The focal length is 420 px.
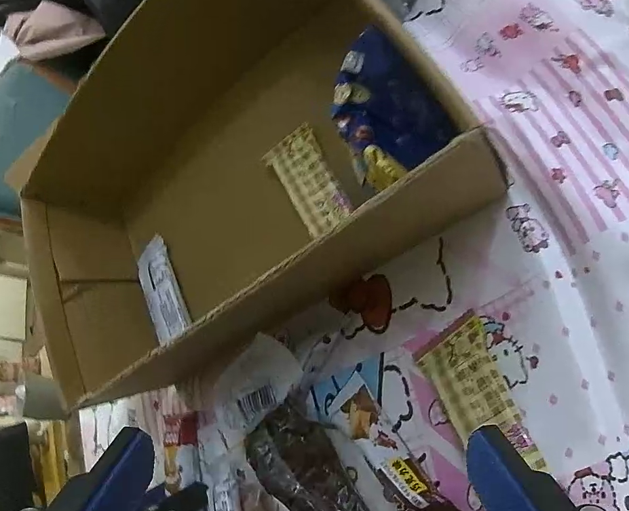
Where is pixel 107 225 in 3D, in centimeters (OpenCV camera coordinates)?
(-18.1, -3.1, 33.7)

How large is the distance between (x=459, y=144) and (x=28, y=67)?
98.6 centimetres

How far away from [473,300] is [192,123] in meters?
0.243

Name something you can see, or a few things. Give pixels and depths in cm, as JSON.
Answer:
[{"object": "dark pouch", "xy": [317, 493], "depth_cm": 18.7}]

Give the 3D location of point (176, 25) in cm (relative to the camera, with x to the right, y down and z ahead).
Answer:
(-8.2, -14.4, 22.0)

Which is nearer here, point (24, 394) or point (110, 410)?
point (110, 410)

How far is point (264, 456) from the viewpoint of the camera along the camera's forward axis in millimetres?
205

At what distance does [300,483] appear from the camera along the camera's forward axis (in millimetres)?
192

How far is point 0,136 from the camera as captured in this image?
1.854 feet

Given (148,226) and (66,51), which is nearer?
(148,226)

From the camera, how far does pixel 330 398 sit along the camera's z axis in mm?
218

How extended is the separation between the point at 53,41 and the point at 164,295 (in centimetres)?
86.9

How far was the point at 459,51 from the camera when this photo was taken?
0.223m

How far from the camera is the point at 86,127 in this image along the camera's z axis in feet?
0.848

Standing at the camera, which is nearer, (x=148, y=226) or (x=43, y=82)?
(x=148, y=226)

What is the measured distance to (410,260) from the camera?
0.703 ft

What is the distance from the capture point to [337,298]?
0.772 ft

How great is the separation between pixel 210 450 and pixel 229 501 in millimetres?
50
